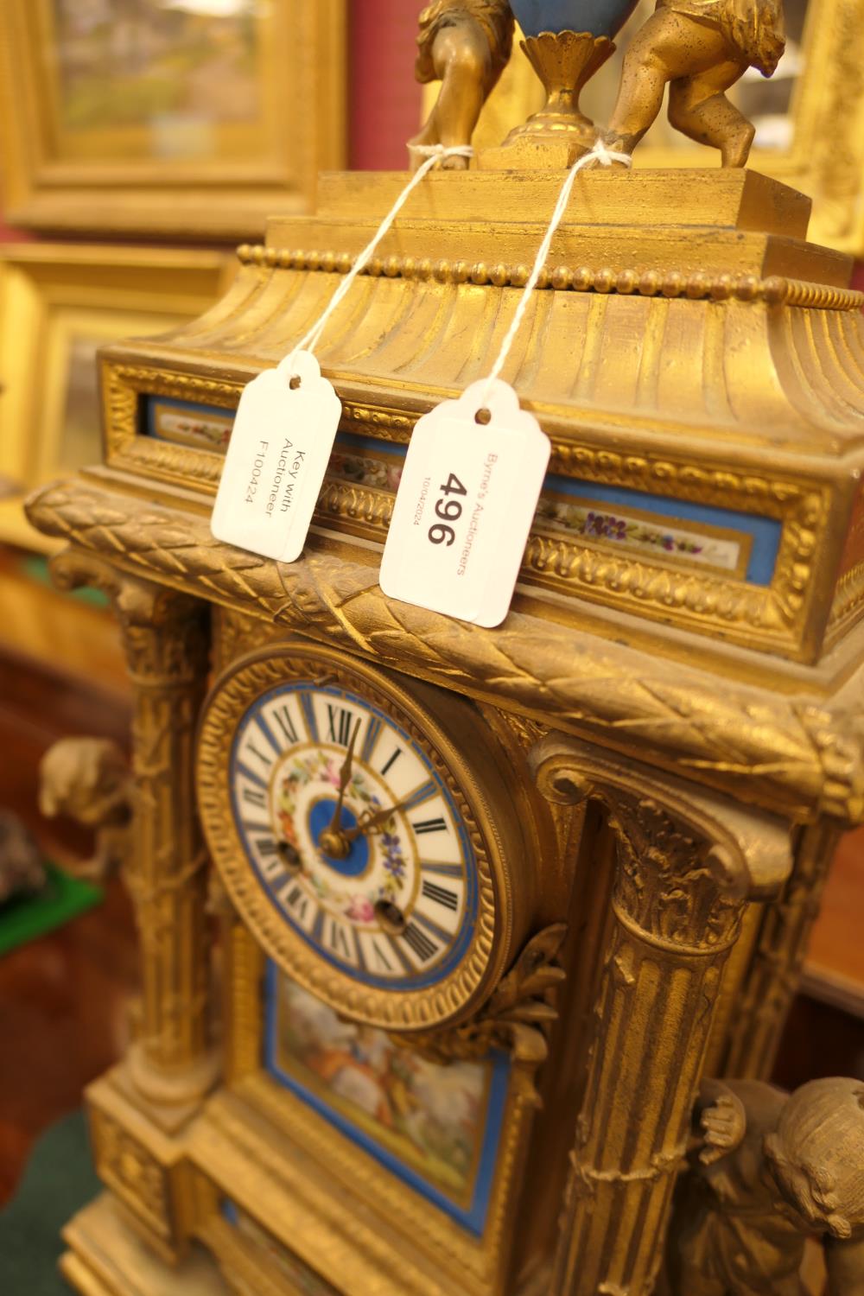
longer object the porcelain clock dial vs the white auction tag @ (466, 507)	the porcelain clock dial
the fluted column @ (165, 831) real-world length	17.7 centimetres
the blue bordered porcelain panel @ (558, 500) major axis length	14.1 centimetres
estimated width of the white auction tag @ (466, 507)	3.0 centimetres
the blue bordered porcelain panel @ (558, 500)/the fluted column @ (165, 831) farther from lens	the fluted column
